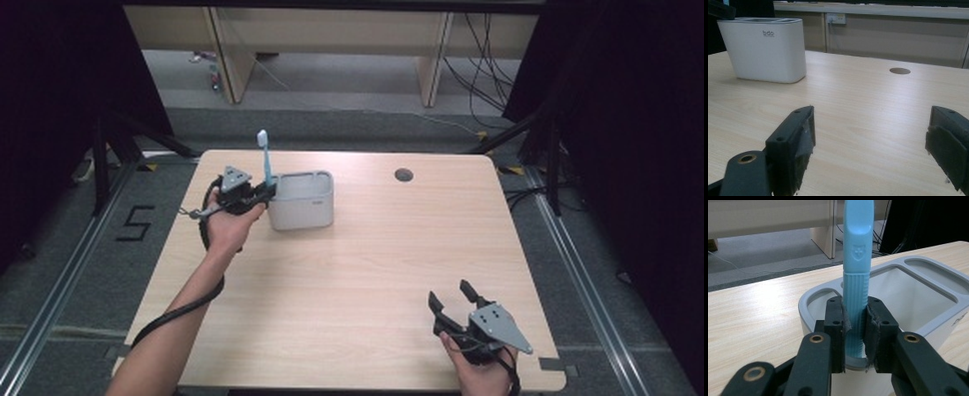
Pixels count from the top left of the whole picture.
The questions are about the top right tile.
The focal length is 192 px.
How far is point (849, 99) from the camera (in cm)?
32.8
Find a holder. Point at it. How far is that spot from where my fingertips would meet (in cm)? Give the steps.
Where the fingertips would meet: at (869, 116), depth ≈ 11.2 cm
Holder: at (766, 50), depth ≈ 34.9 cm
Ahead = object depth - fingertip depth = 34.9 - 11.2 = 23.7 cm
Right of the fingertips ≈ -16.9 cm
Down from the fingertips ≈ -10.7 cm
Total distance = sqrt(ahead^2 + right^2 + down^2) = sqrt(23.7^2 + (-16.9)^2 + (-10.7)^2) = 31.0 cm
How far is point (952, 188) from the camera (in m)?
0.178
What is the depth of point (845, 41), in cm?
172.5
